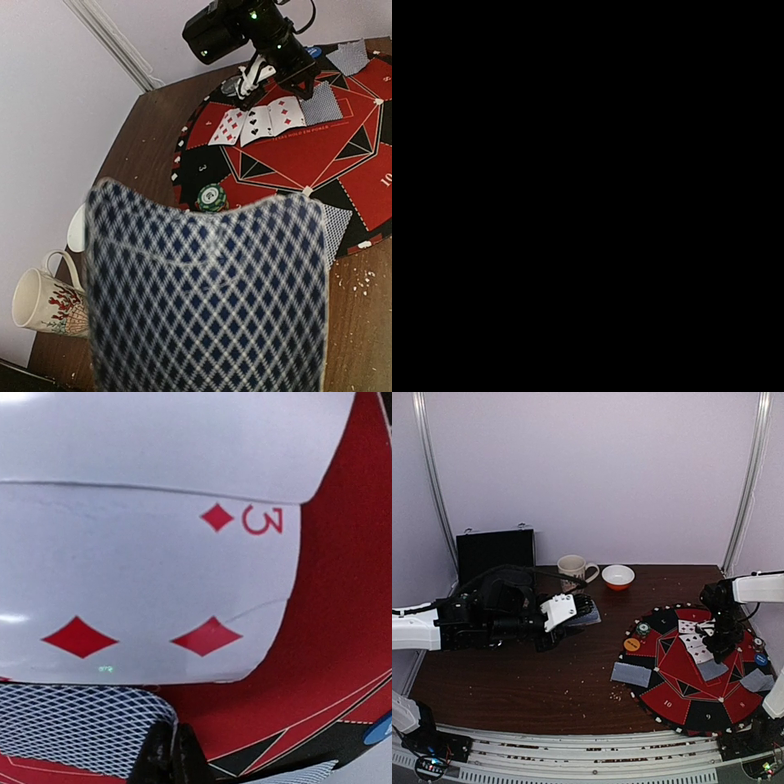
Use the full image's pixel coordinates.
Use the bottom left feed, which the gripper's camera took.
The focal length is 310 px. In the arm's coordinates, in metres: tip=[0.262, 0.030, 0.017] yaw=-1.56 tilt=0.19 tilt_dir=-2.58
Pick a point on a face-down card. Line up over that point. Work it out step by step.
Face-down card: at (52, 723)
Going straight down, the gripper lands at: (168, 721)
Offset right in the picture ≈ -0.040 m
Offset up in the picture ≈ 0.003 m
Picture right, in the arm's axes = (cos(yaw), sin(yaw)) = (cos(-1.56), sin(-1.56)) = (0.011, -1.000)
Picture up, in the arm's axes = (-sin(yaw), cos(yaw)) = (1.000, 0.011)
Move = offset right × picture right + offset up × picture up = -0.040 × (0.011, -1.000) + 0.003 × (1.000, 0.011) = (0.003, 0.040) m
Goal = tip + move = (0.262, 0.030) + (0.003, 0.040) = (0.265, 0.070) m
Distance to move = √(0.003² + 0.040²) = 0.040 m
Lined up before the move (within 0.02 m)? 0.040 ≥ 0.02, so no
